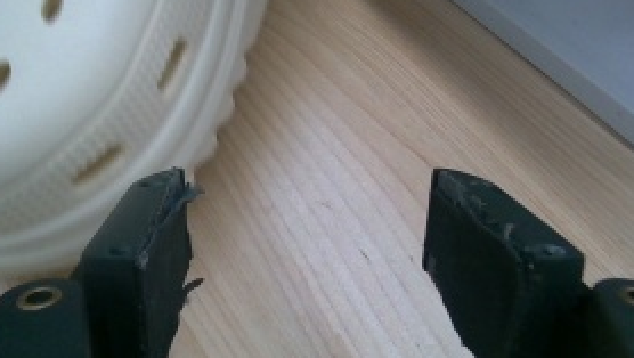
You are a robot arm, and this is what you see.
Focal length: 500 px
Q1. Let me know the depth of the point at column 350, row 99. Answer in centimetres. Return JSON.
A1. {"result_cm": 22.6}

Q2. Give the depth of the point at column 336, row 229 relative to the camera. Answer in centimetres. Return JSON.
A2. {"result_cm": 19.4}

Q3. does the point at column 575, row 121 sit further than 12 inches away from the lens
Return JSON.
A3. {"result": false}

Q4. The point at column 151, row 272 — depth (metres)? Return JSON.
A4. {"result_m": 0.071}

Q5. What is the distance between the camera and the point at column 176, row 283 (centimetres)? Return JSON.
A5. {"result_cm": 8.5}

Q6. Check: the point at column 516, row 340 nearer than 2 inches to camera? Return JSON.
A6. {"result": false}

